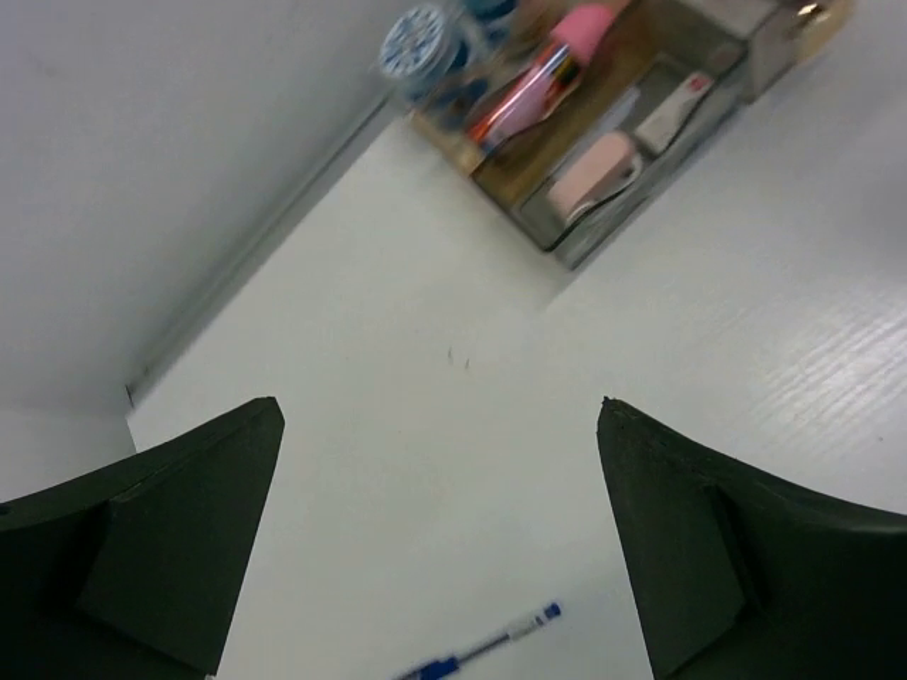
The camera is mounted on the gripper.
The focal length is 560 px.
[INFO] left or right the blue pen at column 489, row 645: Right.
